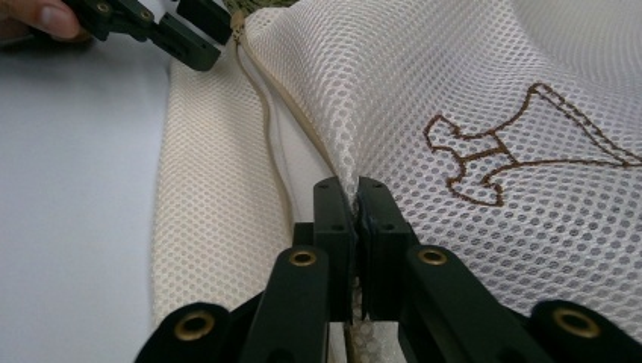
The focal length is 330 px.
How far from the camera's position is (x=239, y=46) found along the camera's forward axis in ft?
0.833

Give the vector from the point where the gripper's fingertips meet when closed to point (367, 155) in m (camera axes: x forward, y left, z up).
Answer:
(0.050, -0.014, 0.022)

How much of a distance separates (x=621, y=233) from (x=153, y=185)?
240 millimetres

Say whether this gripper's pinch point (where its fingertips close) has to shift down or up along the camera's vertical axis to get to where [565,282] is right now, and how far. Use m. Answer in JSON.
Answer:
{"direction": "down", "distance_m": 0.032}

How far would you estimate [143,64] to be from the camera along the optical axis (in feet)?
0.847

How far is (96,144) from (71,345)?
122mm

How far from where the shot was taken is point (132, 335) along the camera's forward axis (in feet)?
0.514

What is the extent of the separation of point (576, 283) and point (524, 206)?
4.0 cm

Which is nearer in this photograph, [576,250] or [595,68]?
[576,250]

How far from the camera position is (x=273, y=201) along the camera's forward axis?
199mm

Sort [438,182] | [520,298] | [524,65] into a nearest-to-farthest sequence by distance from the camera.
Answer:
[520,298]
[438,182]
[524,65]

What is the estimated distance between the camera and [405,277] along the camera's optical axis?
2.85 inches

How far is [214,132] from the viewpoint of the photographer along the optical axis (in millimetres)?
229

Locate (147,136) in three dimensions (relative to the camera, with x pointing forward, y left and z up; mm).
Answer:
(220, 116, 31)

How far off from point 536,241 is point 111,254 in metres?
0.211

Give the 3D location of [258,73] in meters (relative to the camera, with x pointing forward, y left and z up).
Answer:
(0.234, 0.044, 0.078)

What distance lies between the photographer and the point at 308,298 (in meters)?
0.061

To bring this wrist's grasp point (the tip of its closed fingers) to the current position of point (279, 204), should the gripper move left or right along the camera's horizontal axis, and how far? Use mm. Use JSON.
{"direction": "left", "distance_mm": 33}

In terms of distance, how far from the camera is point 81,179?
19.9 cm

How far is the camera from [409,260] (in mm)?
71

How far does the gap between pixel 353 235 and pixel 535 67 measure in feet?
0.717

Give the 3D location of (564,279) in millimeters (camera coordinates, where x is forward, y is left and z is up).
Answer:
(132, -99, -39)

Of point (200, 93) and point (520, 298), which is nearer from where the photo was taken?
point (520, 298)

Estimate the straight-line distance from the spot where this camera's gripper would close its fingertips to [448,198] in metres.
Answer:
0.077

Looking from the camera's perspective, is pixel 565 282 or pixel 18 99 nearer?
pixel 565 282

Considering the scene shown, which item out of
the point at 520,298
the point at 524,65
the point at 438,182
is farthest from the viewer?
the point at 524,65

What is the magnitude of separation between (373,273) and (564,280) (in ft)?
0.334
